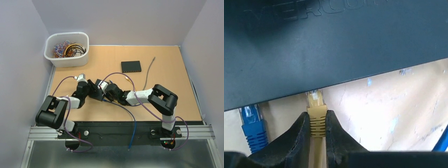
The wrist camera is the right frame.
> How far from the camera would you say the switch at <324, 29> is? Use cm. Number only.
13.0
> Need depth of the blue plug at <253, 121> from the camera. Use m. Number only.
0.135
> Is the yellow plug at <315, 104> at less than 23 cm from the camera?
Yes
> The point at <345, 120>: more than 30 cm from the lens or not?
No
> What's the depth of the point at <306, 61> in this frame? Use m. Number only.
0.129
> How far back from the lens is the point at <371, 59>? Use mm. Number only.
135
